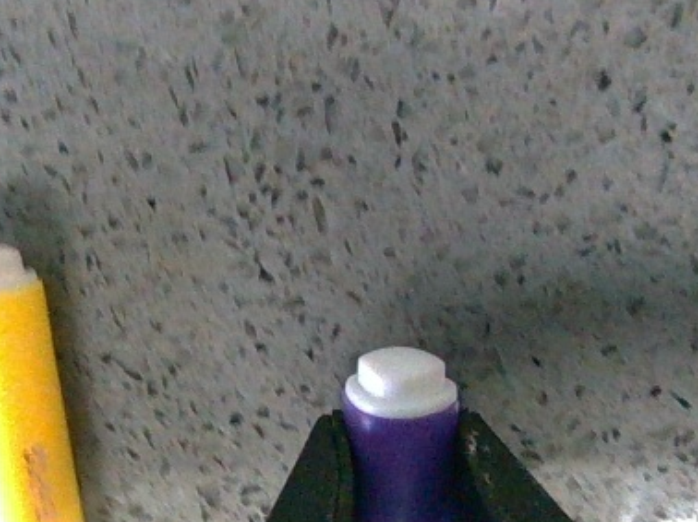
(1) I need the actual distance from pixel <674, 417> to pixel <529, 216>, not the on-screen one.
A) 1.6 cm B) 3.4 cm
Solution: B
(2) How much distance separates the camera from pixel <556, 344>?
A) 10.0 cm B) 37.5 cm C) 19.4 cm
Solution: A
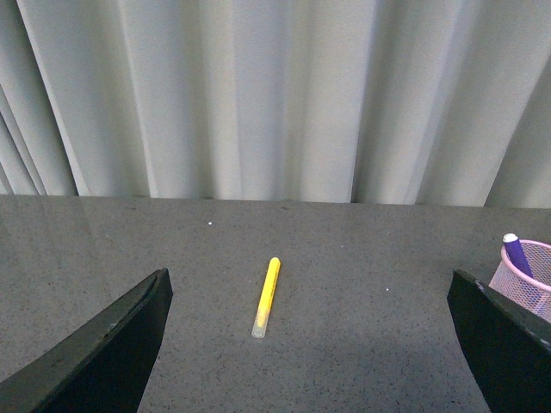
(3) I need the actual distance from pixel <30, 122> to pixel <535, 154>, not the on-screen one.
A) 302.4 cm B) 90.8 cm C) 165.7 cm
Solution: B
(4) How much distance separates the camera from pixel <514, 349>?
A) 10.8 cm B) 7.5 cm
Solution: B
